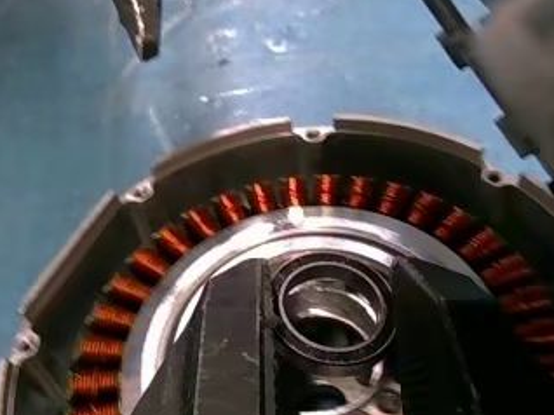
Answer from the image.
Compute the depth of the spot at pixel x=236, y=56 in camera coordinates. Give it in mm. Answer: 195mm.
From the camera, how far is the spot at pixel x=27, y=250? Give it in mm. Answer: 155mm.
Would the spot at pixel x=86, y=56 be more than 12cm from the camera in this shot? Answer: Yep.
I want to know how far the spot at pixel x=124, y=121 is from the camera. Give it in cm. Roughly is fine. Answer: 18cm.
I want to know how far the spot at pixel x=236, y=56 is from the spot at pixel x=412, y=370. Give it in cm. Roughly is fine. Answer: 13cm.
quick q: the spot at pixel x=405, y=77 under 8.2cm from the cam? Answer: Nope.
